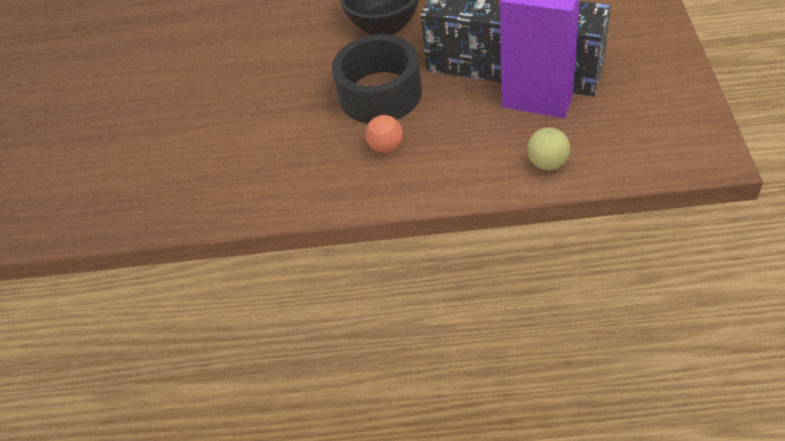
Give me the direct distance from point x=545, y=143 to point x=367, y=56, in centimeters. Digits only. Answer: 25.3
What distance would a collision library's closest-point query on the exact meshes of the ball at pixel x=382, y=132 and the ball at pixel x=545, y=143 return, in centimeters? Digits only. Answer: 13.3
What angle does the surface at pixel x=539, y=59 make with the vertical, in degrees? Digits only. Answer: 0
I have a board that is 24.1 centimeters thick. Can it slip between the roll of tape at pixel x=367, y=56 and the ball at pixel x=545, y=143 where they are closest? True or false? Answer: False.
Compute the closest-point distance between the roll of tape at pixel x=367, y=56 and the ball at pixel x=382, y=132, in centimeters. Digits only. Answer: 1.7
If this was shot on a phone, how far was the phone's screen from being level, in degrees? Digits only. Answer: 39
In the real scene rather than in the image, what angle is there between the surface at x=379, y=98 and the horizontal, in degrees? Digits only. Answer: 89
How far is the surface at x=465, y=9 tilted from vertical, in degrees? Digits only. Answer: 90
